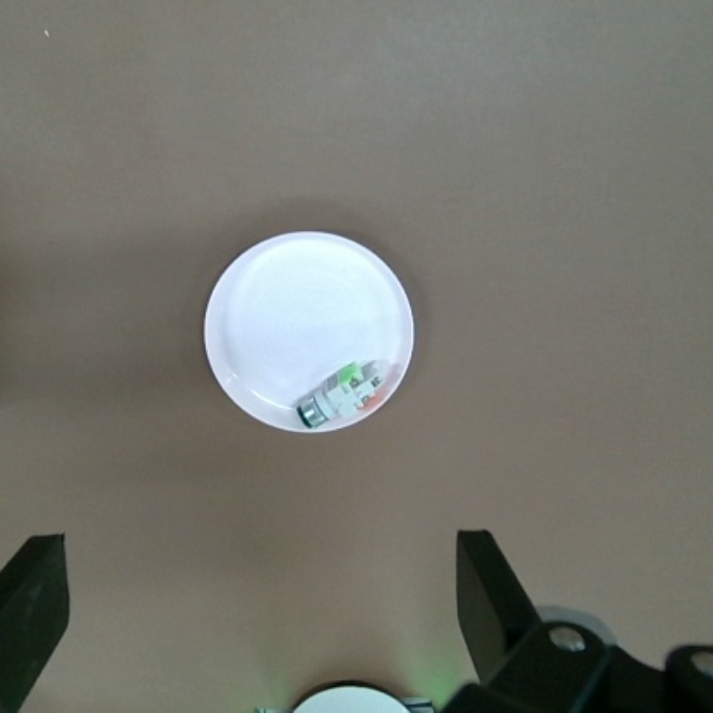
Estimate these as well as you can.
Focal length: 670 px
(1) Side of the plate seen at <307, 305> with respect to the end effector: left or right?
Solution: right
(2) i need the depth for the plate seen at <307, 305>
Use m. Round it. Digits only.
Solution: 0.59
